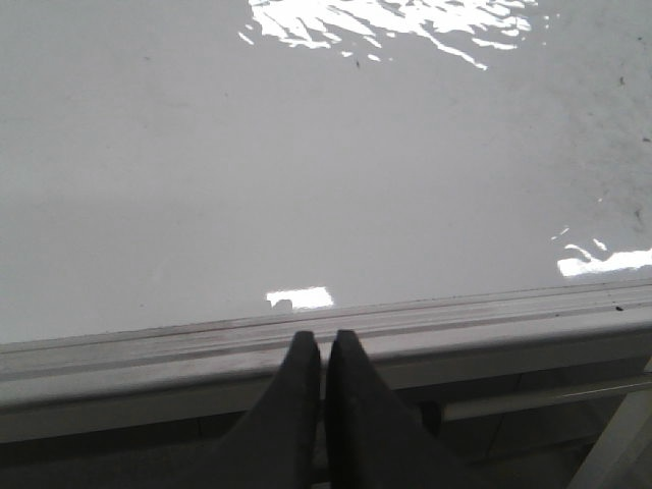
Question: Distance of pixel (446, 114) from the lens? Roughly is fine.
Answer: Approximately 0.20 m

Question: How distant is pixel (556, 174) from pixel (116, 16)? Roughly is fine.
Answer: Approximately 0.18 m

Question: Report the depth value at pixel (282, 453). Roughly is fine.
Answer: Approximately 0.07 m

Question: I want to know how far pixel (65, 302) is from the camera. Roughly is fine.
Answer: Approximately 0.17 m

Question: Relative to the camera, is pixel (556, 174) nearer than pixel (116, 16)?
Answer: No

Question: For the log: distance between pixel (282, 453) and pixel (111, 211)? Roughly is fine.
Answer: Approximately 0.13 m

Question: Using depth, how far is pixel (28, 356) from pixel (65, 302)? Roughly is fine.
Answer: Approximately 0.02 m

